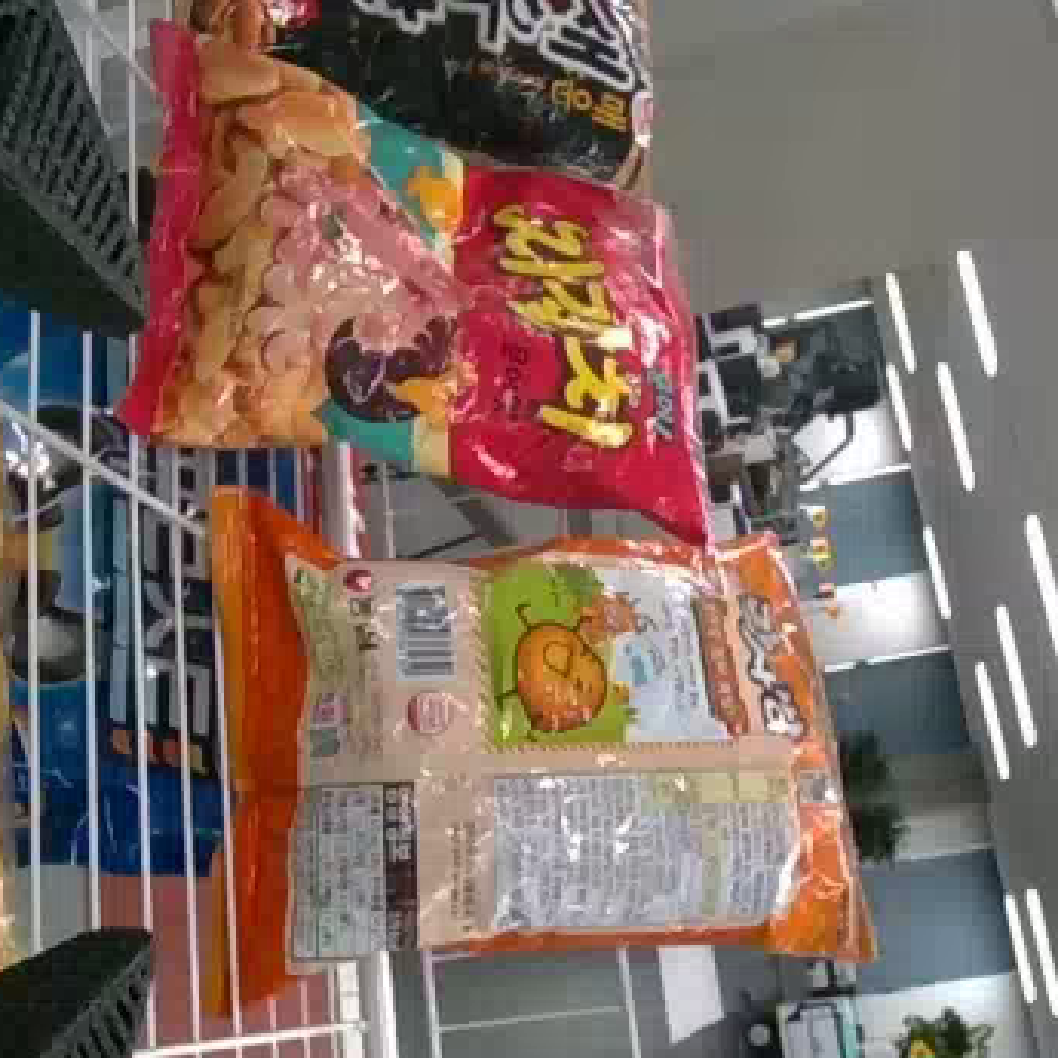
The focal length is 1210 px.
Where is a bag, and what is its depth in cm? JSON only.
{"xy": [559, 746], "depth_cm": 39.8}
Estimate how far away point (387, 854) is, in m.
0.37
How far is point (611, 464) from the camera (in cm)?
45.5
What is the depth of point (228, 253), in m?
0.40
